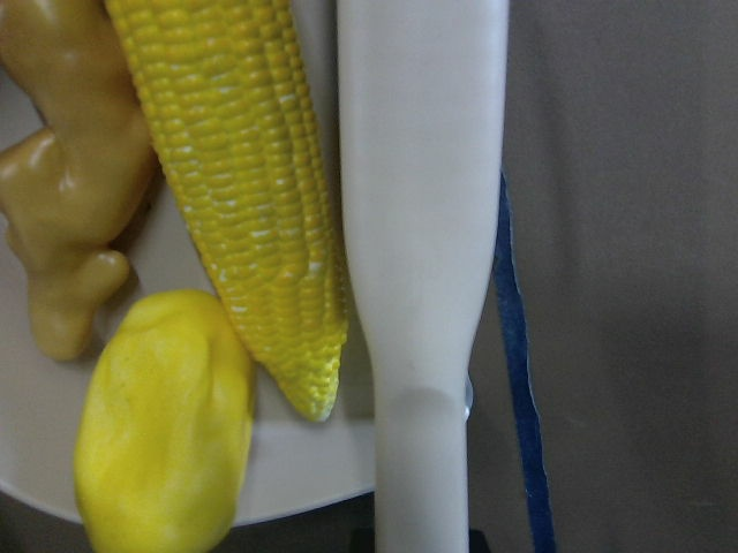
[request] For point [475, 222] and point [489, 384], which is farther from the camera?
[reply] Comparing how far point [475, 222] and point [489, 384] are from the camera, the farther is point [489, 384].
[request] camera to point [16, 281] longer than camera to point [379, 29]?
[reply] Yes
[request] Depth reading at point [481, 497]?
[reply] Point [481, 497] sits 243 mm from the camera.
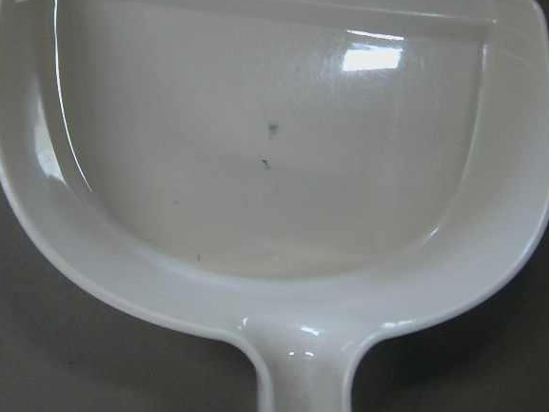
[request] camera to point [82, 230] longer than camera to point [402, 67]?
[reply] No
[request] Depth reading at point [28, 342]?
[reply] Point [28, 342] sits 186 mm from the camera.
